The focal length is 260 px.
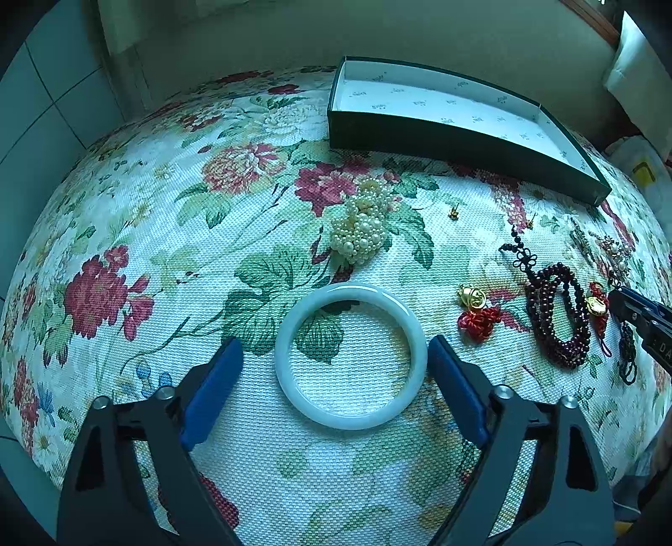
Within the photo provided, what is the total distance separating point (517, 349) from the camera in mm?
115

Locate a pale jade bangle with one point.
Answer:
(350,357)

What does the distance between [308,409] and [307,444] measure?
1.8cm

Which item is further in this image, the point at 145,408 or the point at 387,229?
the point at 387,229

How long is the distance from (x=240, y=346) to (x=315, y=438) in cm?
5.5

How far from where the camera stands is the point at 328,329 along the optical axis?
4.87 inches

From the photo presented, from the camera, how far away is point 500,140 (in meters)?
0.16

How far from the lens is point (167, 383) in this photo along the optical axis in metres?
0.11

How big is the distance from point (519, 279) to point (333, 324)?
0.12 m

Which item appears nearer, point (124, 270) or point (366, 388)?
point (366, 388)

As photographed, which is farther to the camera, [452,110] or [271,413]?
[452,110]

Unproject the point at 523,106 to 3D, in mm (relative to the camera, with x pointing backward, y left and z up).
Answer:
(-269, -304, 265)

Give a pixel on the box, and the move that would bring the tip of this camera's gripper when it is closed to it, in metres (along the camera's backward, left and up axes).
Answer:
(462, 140), offset (-0.039, -0.101, 0.139)

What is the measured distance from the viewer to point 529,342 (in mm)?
117

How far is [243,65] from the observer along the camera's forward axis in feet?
1.27

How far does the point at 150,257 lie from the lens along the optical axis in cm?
14.5

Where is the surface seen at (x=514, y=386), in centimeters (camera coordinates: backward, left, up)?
(-10.5, -9.7, -6.2)

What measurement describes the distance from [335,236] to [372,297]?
3.6 cm

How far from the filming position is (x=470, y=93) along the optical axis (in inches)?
11.13
